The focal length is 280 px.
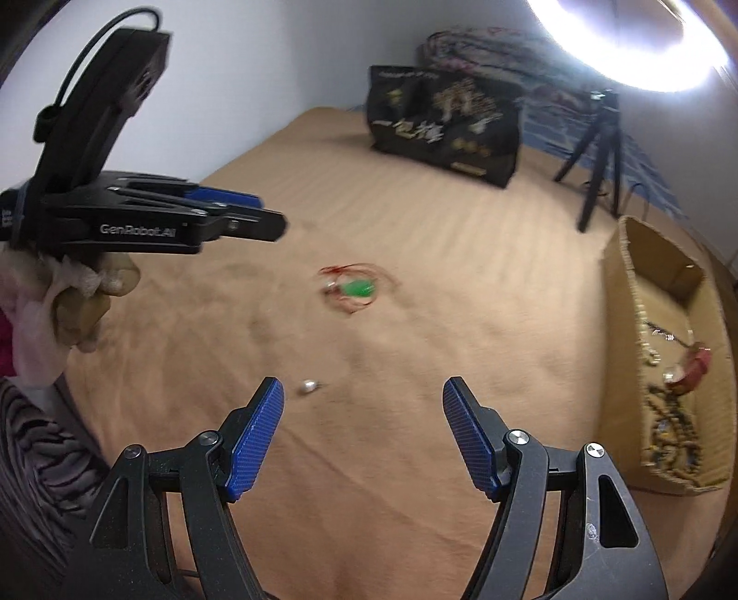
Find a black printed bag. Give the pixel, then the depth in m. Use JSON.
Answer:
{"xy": [445, 124], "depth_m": 0.324}

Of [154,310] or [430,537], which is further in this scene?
[154,310]

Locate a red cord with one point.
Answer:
(355, 288)

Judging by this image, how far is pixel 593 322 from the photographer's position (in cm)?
19.8

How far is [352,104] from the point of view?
0.68 m

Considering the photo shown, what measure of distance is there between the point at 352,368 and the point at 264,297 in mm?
110

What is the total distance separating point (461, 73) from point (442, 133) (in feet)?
0.32

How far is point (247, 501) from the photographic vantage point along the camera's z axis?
14.8 centimetres

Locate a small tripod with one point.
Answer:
(602, 153)

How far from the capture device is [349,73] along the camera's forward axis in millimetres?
597

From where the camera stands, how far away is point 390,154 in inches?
15.91

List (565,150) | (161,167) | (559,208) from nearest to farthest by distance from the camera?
(559,208), (161,167), (565,150)

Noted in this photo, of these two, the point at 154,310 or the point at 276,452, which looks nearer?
the point at 276,452

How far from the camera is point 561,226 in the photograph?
0.917 ft

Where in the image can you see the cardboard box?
(620, 295)

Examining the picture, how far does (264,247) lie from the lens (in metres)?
0.29

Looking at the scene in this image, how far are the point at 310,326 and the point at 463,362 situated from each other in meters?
0.12

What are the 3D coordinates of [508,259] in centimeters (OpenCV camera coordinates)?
(14.4, -4.7, 25.2)

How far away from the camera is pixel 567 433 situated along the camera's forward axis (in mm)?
150

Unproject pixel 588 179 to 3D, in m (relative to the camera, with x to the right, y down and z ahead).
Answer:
(0.409, -0.231, 0.354)

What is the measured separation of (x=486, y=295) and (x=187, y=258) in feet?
1.10
